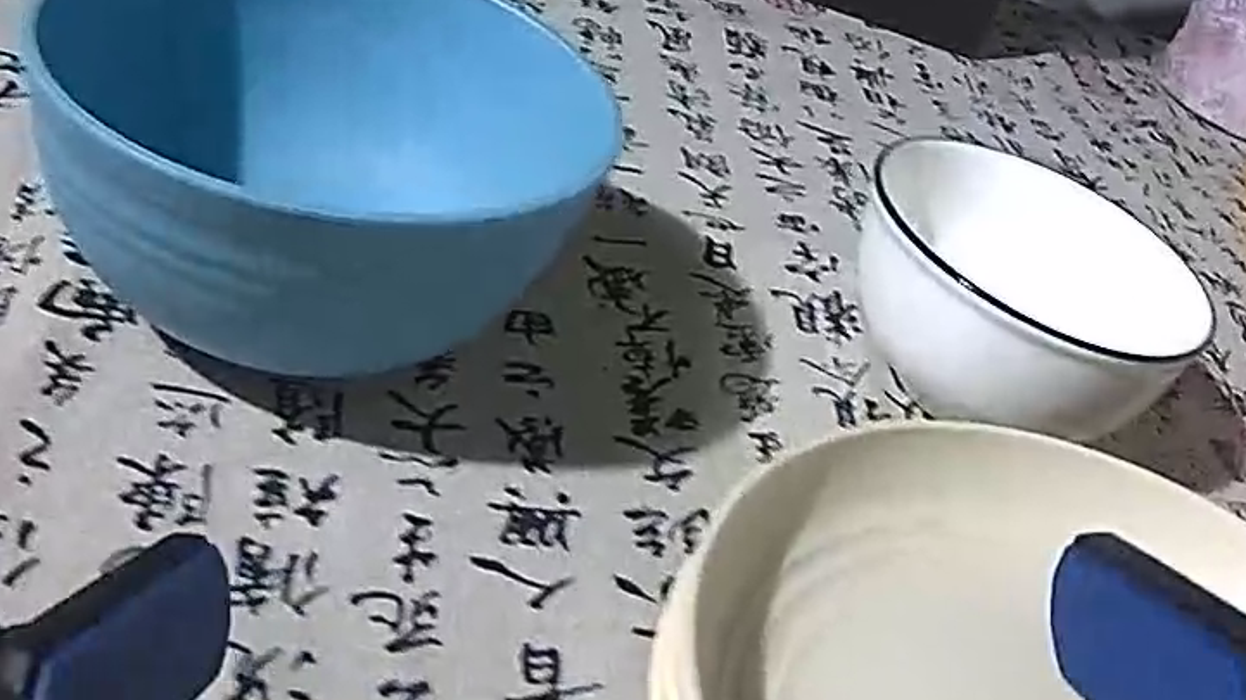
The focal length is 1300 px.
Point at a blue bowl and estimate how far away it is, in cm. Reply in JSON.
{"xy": [318, 158], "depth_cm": 38.1}
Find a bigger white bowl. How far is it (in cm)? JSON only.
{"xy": [980, 227], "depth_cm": 43.5}
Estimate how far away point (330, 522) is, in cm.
28.1
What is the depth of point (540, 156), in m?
0.351
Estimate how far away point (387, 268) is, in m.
0.265
